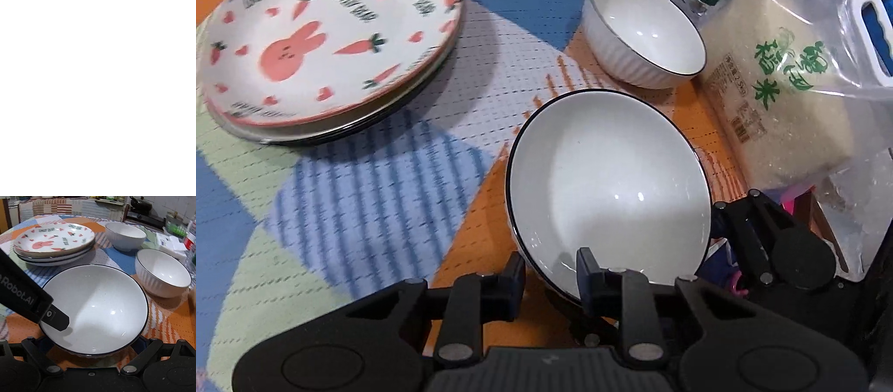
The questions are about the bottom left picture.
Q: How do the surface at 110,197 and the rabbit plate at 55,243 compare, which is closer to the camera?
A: the rabbit plate at 55,243
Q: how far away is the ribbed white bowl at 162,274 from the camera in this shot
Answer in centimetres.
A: 25.3 centimeters
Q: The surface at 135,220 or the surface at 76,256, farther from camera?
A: the surface at 135,220
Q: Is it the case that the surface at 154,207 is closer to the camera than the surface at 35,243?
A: no
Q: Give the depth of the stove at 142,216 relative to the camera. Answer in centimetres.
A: 113.9 centimeters
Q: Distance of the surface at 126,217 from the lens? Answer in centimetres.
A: 115.8 centimeters
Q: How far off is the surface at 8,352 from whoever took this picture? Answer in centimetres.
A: 6.1 centimeters
